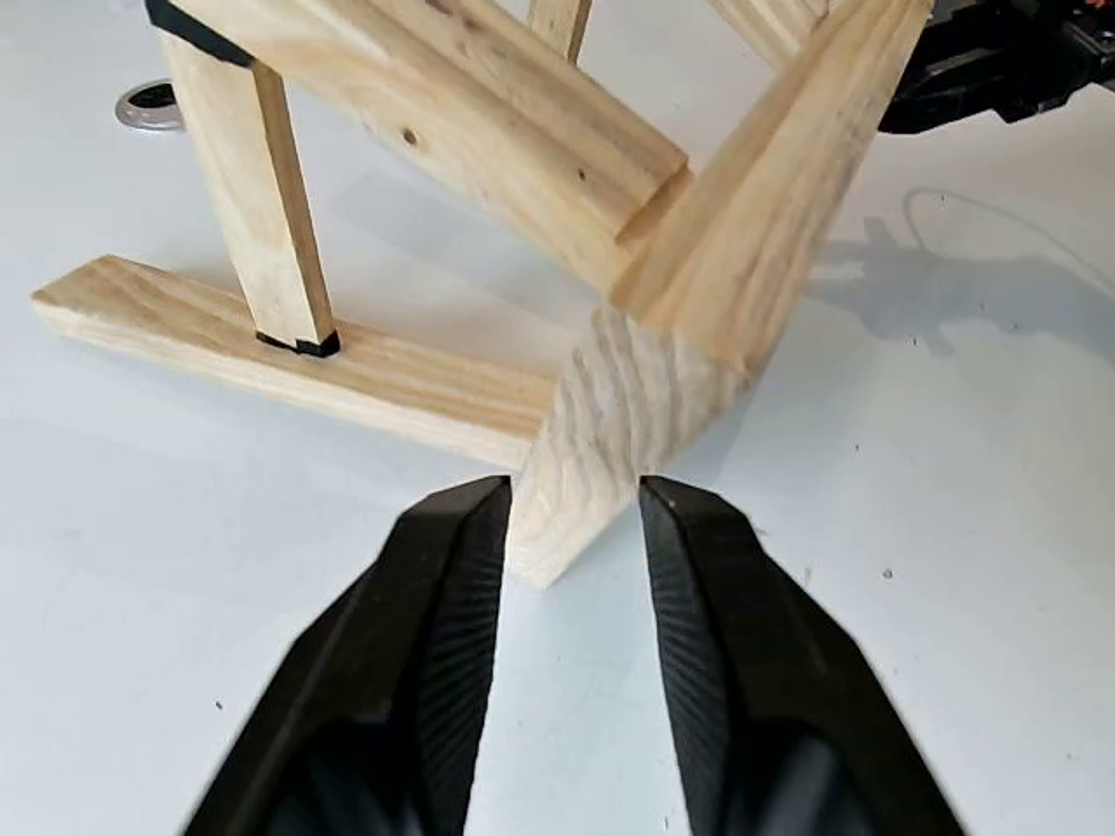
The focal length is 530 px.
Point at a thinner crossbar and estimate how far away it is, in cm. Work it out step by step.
Position in the image: (263, 192)
Edges: (219, 60), (317, 354)
Size in the image = √((317 - 219)² + (354 - 60)²) = 310 px
True size ≈ 9.2 cm
Depth = focal length × true size / size in the image = 530 × 9.2 / 310 = 15.7 cm
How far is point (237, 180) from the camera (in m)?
0.152
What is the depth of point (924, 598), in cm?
20.4
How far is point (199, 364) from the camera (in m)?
0.203
